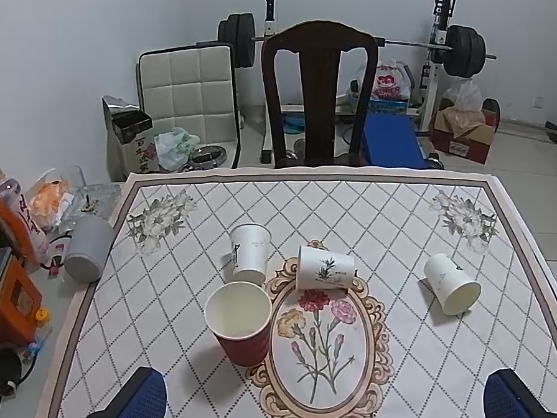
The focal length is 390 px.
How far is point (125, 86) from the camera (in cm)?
124.5
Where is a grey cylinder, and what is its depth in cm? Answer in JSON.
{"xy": [89, 247], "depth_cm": 61.0}
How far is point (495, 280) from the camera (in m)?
0.68
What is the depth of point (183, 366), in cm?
54.1
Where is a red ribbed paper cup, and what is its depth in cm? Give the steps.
Location: (238, 309)
Opposite edges: (206, 324), (271, 324)
Span in pixels = 271 - 206 = 65 px
Physical span ≈ 8.4 cm
Distance = focal length · physical span / span in pixels = 390 · 8.4 / 65 = 50.4 cm
